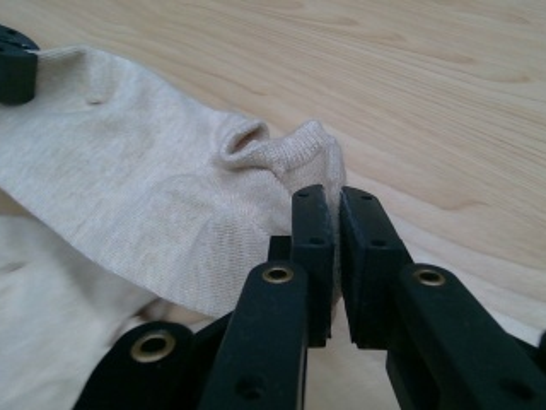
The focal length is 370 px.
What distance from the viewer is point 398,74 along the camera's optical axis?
0.217 meters

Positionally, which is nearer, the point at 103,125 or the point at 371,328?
the point at 371,328

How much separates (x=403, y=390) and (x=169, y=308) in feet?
0.305

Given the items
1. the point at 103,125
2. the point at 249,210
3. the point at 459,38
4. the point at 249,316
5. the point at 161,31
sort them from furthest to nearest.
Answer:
the point at 161,31 → the point at 459,38 → the point at 103,125 → the point at 249,210 → the point at 249,316

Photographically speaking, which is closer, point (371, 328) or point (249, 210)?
point (371, 328)

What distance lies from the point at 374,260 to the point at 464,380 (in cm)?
3.1

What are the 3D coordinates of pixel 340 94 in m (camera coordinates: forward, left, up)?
(0.213, -0.040, 0.064)

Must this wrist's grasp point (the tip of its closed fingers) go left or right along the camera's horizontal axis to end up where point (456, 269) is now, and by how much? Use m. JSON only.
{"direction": "right", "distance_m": 0.055}

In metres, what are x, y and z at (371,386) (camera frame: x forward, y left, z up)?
(0.123, -0.033, -0.062)

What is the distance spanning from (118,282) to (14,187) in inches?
2.33

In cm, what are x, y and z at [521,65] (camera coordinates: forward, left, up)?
(20.6, -14.6, 8.2)

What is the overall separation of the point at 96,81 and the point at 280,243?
0.419ft

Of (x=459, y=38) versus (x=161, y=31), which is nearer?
(x=459, y=38)

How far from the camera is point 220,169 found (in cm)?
14.3

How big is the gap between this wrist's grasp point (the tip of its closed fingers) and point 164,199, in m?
0.061

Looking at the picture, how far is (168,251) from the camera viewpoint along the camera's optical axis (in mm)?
120

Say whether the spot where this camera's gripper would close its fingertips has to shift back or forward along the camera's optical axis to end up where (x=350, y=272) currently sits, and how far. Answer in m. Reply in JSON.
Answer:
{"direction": "back", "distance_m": 0.028}

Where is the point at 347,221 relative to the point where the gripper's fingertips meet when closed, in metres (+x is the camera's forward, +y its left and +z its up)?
(-0.021, -0.001, 0.002)

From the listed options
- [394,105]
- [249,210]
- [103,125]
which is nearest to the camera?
[249,210]

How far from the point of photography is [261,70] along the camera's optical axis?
0.238 meters

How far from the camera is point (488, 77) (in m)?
0.204

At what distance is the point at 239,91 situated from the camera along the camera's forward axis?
22.9cm

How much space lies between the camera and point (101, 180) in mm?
155

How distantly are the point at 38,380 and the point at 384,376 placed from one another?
114 millimetres

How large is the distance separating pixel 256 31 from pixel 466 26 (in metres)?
0.144

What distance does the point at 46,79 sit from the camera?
16.3 centimetres

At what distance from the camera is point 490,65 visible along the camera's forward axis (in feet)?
0.688
